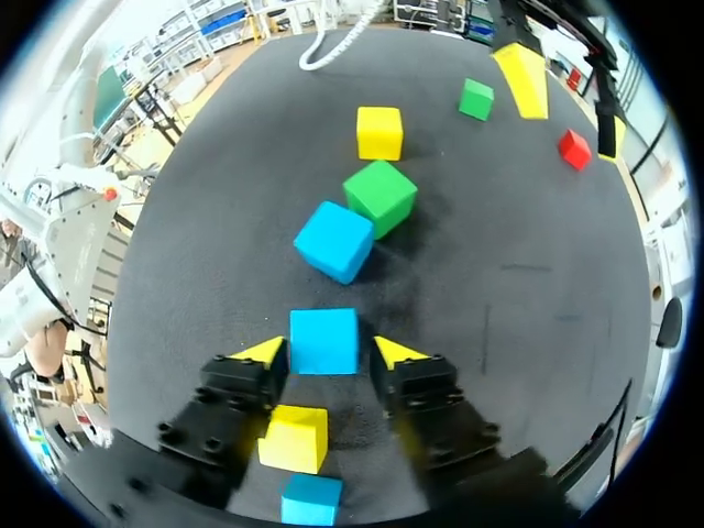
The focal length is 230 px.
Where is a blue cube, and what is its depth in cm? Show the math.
Pixel: (325, 338)
Edge pixels: (289, 342), (359, 342)
Size in pixels = 359 − 289 = 70 px
True size ≈ 3.1 cm
Distance from the camera = focal length × true size ÷ size in pixels = 230 × 3.1 ÷ 70 = 10.2 cm
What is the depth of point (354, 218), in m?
0.116
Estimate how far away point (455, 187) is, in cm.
14.8
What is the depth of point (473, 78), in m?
0.200
